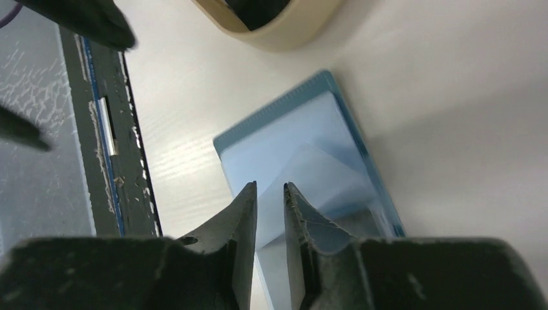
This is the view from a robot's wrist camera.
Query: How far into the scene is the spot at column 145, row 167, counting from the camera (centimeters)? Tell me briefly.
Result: Looking through the camera, the spot at column 145, row 167 is about 28.2cm away.
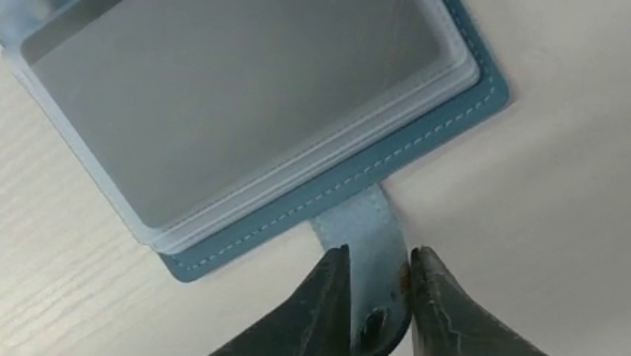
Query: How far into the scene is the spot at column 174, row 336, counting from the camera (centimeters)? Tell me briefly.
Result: Looking through the camera, the spot at column 174, row 336 is about 19.2cm away.
